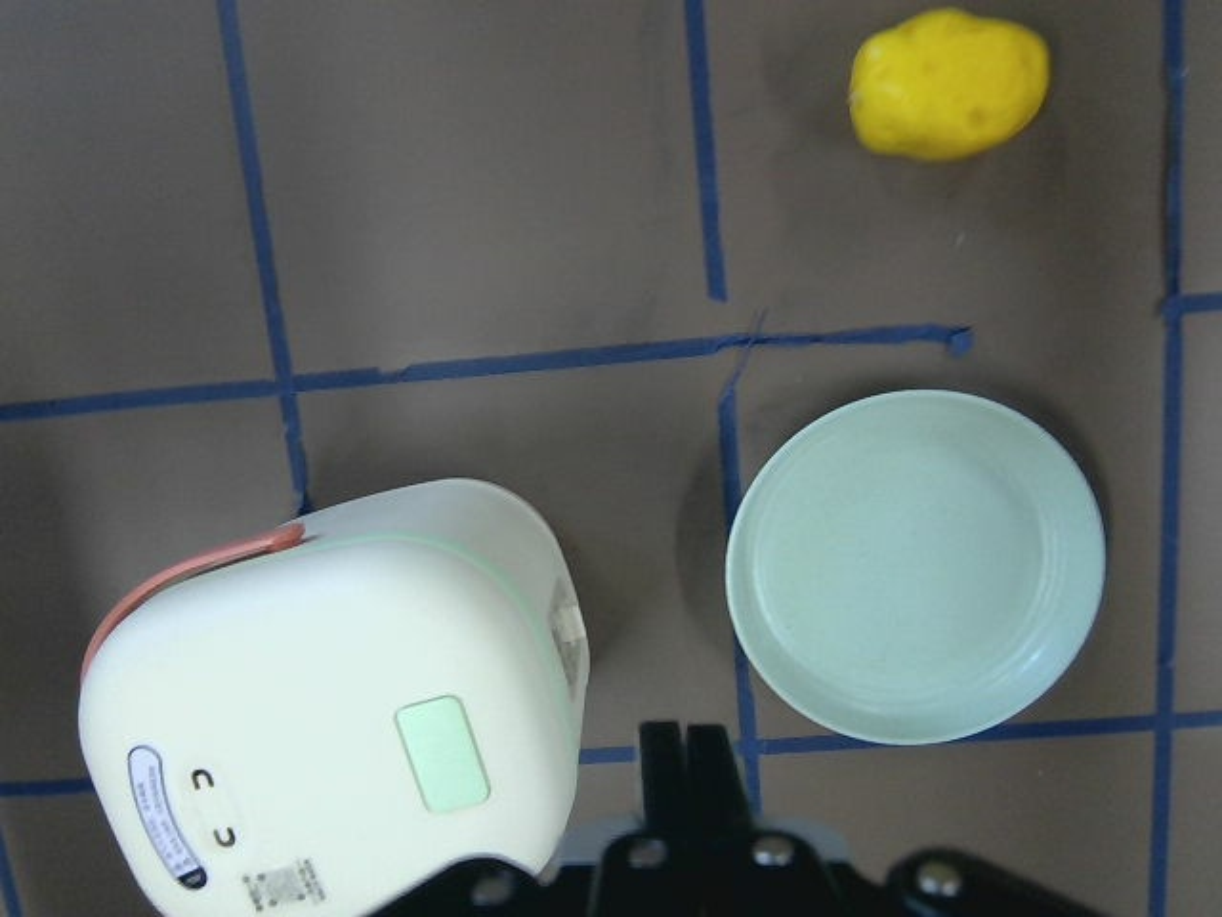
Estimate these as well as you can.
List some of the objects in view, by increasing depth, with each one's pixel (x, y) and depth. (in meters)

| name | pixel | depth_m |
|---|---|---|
| white toy toaster | [325, 713] | 0.330 |
| yellow toy potato | [942, 83] | 0.398 |
| light green plate | [917, 566] | 0.490 |

